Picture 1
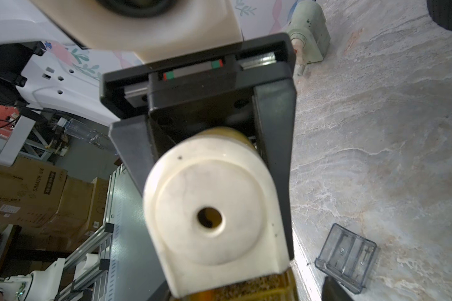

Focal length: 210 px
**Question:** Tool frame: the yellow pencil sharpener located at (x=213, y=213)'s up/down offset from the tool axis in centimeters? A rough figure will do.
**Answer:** Up 4 centimetres

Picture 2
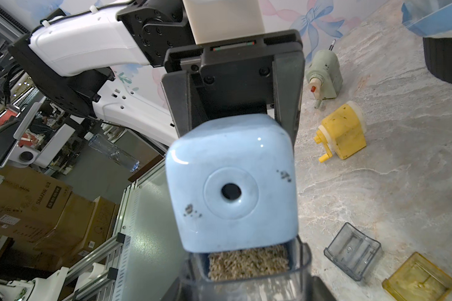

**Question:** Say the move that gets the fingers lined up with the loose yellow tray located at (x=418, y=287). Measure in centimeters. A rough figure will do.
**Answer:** Right 20 centimetres / down 15 centimetres

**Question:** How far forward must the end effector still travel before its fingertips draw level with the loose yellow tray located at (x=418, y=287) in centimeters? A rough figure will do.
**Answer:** 11 centimetres

